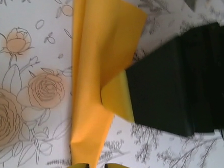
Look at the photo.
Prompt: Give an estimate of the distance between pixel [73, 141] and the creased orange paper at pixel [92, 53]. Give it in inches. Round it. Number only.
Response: 3

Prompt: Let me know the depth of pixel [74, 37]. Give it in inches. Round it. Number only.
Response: 6

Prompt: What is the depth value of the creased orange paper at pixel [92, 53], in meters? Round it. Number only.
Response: 0.15

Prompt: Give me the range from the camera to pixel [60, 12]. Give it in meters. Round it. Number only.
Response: 0.16

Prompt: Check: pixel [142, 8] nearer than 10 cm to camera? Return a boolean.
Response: False

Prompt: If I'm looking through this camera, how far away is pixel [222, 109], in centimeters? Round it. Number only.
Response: 11

